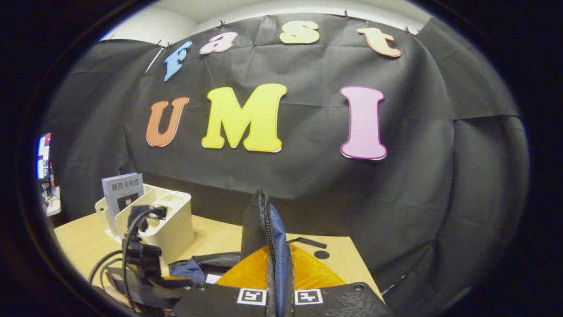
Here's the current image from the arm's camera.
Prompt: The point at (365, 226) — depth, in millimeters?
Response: The point at (365, 226) sits about 541 mm away.

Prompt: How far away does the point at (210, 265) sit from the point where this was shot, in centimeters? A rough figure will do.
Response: It's roughly 31 cm from the lens.

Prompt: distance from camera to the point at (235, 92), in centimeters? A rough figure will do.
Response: 64 cm, roughly.

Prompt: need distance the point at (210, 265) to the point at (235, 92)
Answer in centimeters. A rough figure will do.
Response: approx 70 cm

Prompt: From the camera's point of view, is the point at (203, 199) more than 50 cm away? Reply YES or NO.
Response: YES.

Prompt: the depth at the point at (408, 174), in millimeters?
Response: About 482 mm from the camera.

